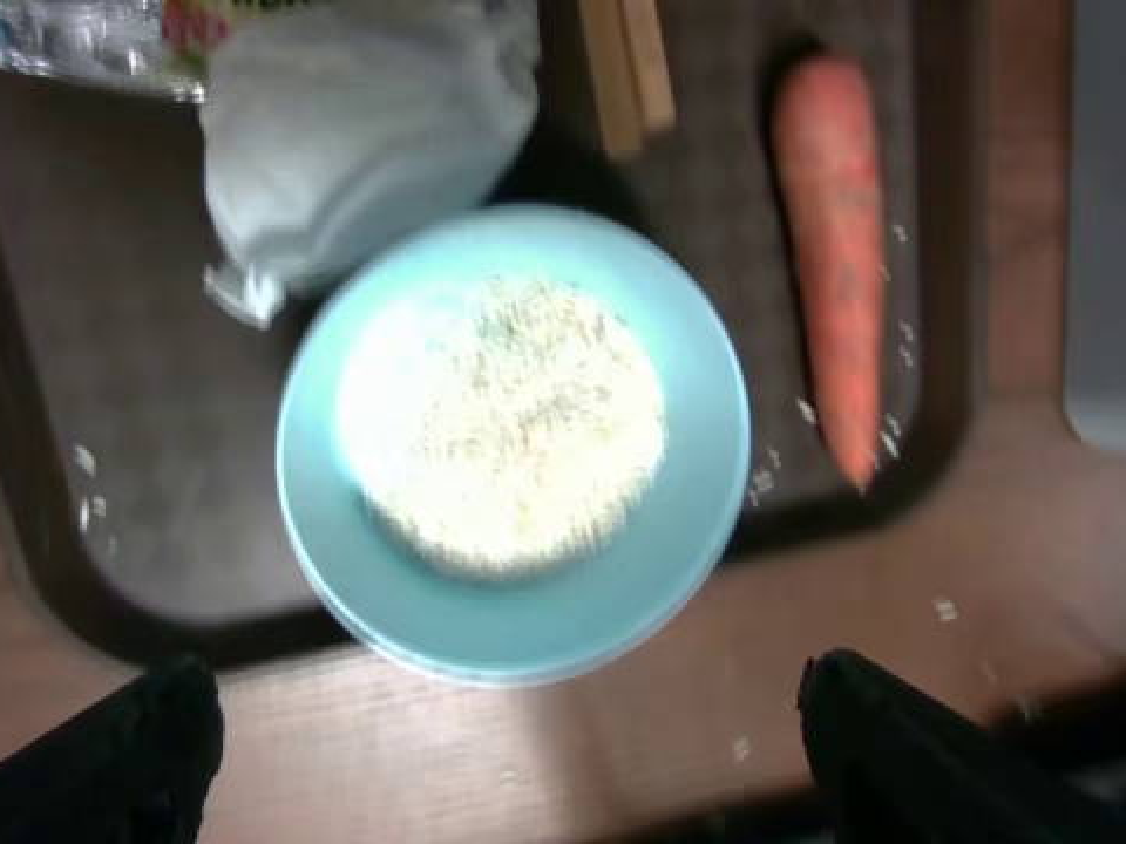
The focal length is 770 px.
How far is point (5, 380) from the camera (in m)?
0.20
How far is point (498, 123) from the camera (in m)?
0.19
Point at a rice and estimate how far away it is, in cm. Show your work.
Location: (528, 448)
Edge pixels: (430, 559), (617, 318)
Size in the image = √((617 - 430)² + (559 - 318)²) = 305 px
Real size ≈ 9.0 cm
Distance from the camera = focal length × real size / size in the image = 770 × 9.0 / 305 = 22.7 cm
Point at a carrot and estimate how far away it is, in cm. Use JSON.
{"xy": [824, 144], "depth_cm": 21.2}
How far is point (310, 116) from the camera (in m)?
0.18
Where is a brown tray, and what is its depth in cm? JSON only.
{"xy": [120, 378], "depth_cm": 21.0}
